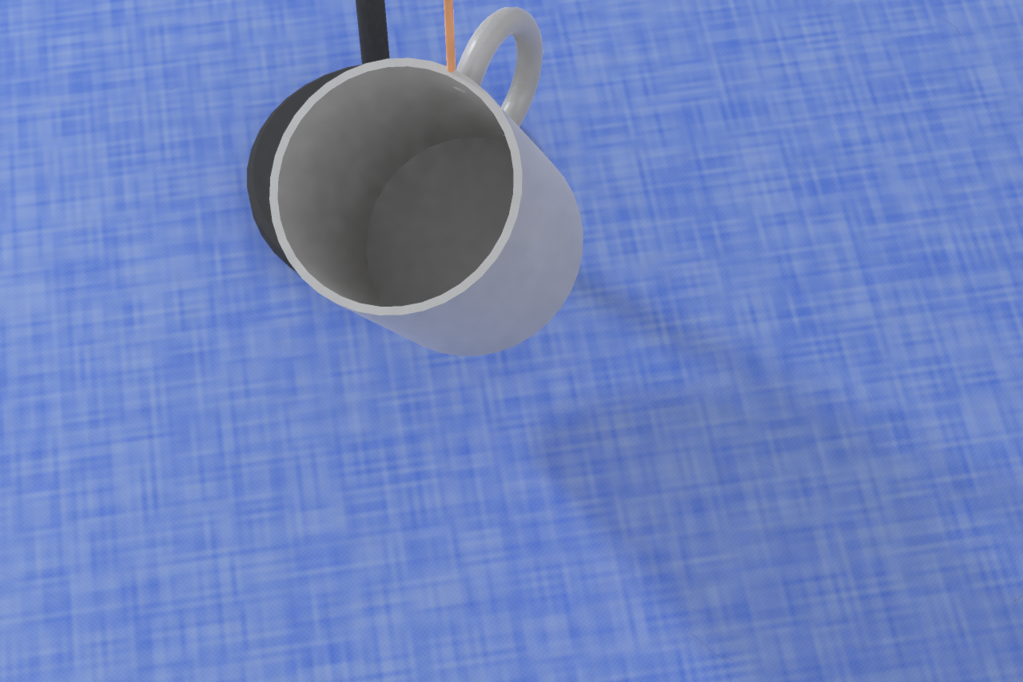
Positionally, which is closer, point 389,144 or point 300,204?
point 300,204

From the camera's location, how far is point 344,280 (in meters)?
0.752

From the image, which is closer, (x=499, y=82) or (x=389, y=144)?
(x=389, y=144)

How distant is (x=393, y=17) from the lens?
3.091ft

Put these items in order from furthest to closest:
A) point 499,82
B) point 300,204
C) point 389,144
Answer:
point 499,82, point 389,144, point 300,204

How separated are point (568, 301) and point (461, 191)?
0.086 m

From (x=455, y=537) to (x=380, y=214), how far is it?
13.2 centimetres

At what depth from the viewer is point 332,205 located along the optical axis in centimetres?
76.1

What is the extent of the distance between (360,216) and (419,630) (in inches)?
6.41

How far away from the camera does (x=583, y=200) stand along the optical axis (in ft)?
2.911

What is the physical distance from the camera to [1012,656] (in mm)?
775

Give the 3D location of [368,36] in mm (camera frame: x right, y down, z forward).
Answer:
(-57, -120, 798)

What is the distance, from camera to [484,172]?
79.8 centimetres

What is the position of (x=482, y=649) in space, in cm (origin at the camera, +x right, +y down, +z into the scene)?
(-1.1, 11.9, 77.7)

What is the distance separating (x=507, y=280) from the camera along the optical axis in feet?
2.321

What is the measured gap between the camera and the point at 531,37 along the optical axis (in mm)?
743

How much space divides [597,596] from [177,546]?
16.7 cm

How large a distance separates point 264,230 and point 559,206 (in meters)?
0.172

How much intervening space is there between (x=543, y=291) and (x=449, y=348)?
0.045m

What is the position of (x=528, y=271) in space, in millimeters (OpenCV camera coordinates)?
(6, -25, 722)

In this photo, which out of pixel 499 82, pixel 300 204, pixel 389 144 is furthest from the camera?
pixel 499 82

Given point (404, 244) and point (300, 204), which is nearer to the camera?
point (300, 204)

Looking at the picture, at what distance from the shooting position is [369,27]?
793mm
